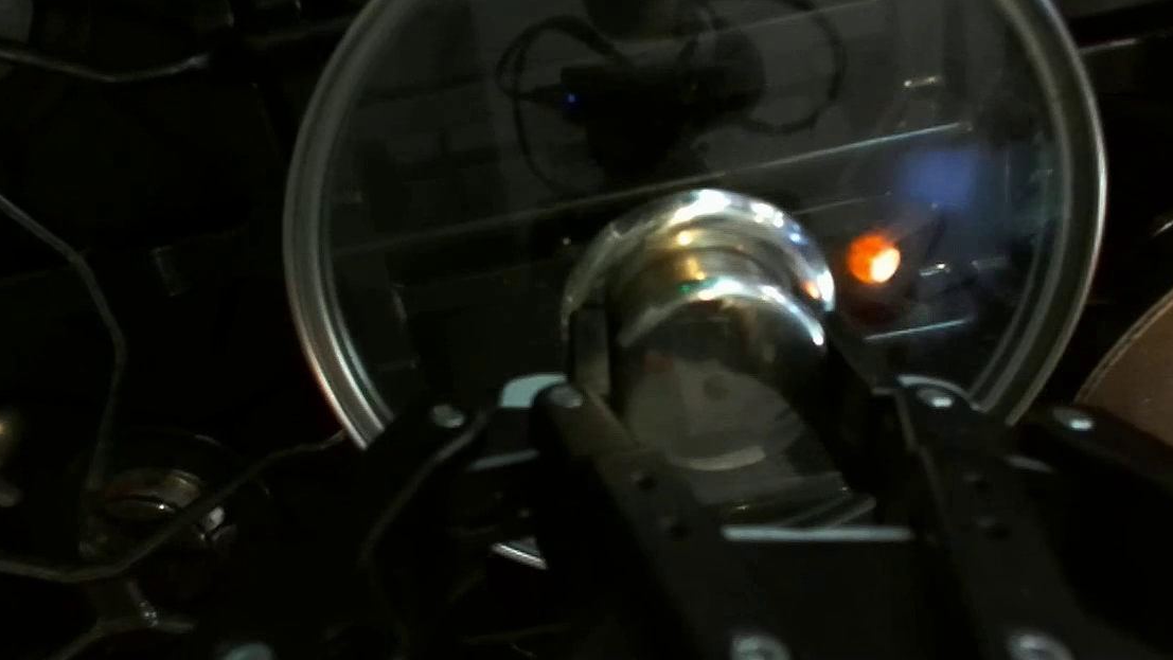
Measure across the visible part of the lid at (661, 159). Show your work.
True size ≈ 17.8 cm
Edge pixels: (290, 175), (1099, 142)
Size in the image = √((1099 − 290)² + (175 − 142)²) = 810 px
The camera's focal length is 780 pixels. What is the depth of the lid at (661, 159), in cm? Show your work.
Depth = focal length × true size ÷ size in the image = 780 × 17.8 ÷ 810 = 17.1 cm
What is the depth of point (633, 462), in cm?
10.1
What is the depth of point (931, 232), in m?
0.195
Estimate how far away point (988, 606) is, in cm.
7.4
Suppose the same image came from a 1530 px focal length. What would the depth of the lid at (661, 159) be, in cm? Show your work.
Depth = focal length × true size ÷ size in the image = 1530 × 17.8 ÷ 810 = 33.6 cm
